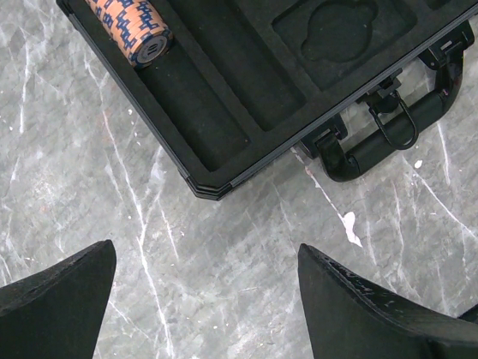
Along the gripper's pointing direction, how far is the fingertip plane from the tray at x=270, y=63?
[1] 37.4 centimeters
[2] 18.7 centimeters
2
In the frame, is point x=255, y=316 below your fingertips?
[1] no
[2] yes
2
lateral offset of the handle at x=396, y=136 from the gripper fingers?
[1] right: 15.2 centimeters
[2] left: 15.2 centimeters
1
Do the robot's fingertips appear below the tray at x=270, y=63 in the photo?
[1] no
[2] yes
2
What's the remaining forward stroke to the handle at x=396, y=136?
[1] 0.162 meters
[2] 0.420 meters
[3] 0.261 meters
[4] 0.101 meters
1
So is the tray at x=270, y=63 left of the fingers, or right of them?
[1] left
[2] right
2
